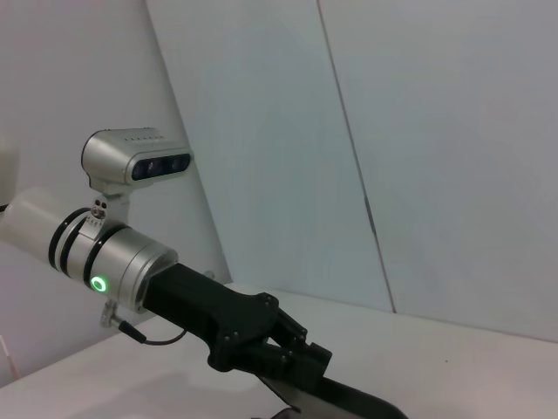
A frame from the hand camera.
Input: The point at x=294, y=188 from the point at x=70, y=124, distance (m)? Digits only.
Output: 0.383
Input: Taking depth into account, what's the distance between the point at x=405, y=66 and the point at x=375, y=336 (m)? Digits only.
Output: 0.313
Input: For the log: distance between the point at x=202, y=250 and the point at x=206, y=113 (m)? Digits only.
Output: 0.262
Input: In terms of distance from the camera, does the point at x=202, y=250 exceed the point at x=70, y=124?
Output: Yes.
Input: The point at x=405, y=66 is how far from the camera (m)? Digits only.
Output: 0.573
